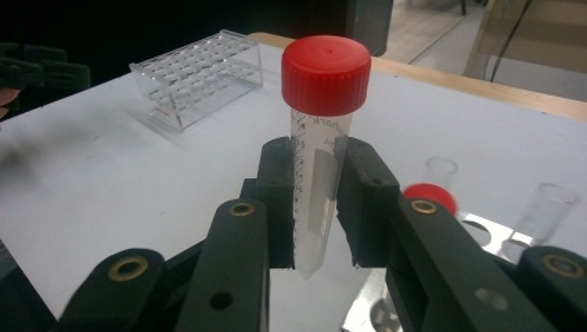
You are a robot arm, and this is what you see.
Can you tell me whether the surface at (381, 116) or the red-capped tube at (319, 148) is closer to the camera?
The red-capped tube at (319, 148).
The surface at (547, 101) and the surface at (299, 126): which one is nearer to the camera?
The surface at (299, 126).
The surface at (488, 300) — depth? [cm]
4.7 cm.
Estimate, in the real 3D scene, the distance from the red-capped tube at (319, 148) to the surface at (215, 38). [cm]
43.5 cm.
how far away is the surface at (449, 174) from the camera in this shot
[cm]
15.6 cm.
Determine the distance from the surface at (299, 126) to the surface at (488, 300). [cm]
5.1 cm.
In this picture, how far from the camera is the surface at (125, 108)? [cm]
44.1 cm.
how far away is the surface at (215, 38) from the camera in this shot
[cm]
45.1 cm.
